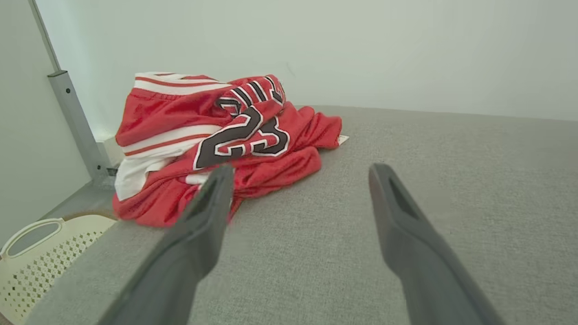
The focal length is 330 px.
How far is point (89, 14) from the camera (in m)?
0.779
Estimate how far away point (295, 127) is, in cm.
35.3
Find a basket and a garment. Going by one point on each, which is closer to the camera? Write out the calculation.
Basket: pixel (19, 275), depth ≈ 62.1 cm
Garment: pixel (203, 122), depth ≈ 31.2 cm
Comparison: 31.2 < 62.1
Closer to the camera: garment
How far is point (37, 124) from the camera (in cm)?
76.3
